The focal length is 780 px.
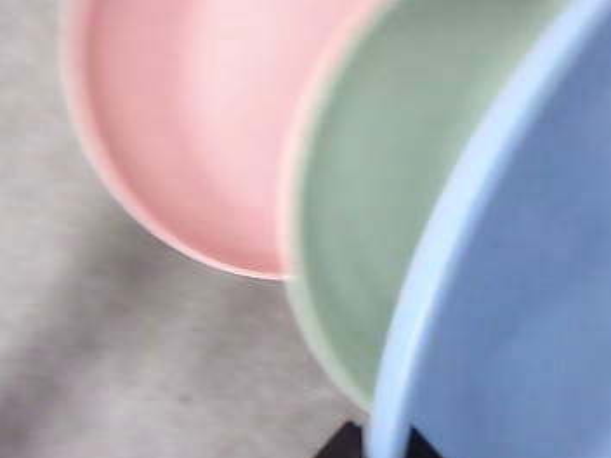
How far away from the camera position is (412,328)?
0.097 metres

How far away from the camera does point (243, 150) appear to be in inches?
15.45

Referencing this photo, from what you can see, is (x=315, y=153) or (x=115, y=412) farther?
(x=115, y=412)

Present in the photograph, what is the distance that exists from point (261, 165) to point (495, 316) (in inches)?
10.27

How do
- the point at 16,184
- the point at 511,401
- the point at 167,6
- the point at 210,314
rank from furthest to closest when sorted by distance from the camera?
the point at 16,184 → the point at 210,314 → the point at 167,6 → the point at 511,401

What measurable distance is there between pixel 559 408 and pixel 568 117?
6.5 centimetres

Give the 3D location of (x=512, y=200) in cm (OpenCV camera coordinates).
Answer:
(3.6, -0.5, 13.3)

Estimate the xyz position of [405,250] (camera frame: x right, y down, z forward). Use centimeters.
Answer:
(4.0, 0.9, 31.2)

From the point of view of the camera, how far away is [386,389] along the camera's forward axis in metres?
0.100

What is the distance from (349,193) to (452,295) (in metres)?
0.166

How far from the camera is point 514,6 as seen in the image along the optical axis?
0.299 metres

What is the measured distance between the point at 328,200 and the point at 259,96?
11.9cm

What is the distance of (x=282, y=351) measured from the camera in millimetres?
437

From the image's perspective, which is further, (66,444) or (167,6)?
(66,444)

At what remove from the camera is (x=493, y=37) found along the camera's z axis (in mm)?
302

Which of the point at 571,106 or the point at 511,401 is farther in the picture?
the point at 511,401

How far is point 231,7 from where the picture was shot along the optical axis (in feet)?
1.251

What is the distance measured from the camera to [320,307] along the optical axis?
28.6 cm

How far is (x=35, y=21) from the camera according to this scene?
63.5 cm

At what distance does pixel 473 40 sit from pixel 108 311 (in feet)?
1.013

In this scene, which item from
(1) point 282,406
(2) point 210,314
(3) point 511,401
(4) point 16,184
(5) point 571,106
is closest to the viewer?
(5) point 571,106

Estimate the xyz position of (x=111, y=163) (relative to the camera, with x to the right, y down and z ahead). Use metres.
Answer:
(-0.086, -0.029, 0.362)

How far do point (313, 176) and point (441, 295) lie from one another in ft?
0.615
